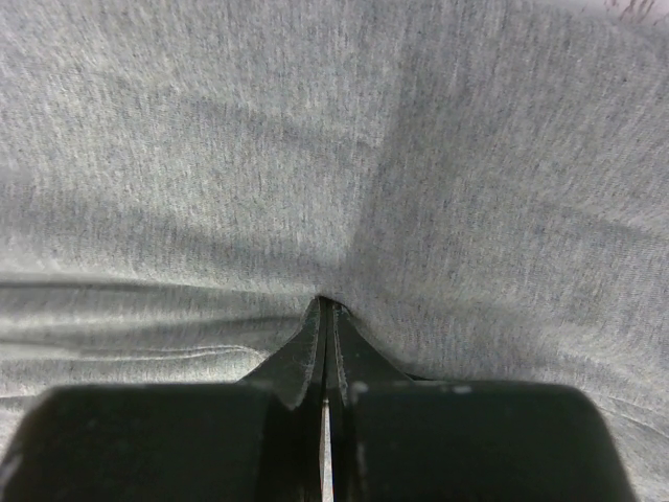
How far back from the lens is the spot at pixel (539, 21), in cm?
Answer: approx. 10.0 centimeters
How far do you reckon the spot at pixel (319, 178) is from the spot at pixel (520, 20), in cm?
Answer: approx. 6.7 centimeters
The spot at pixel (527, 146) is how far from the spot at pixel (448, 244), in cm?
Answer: approx. 3.7 centimeters
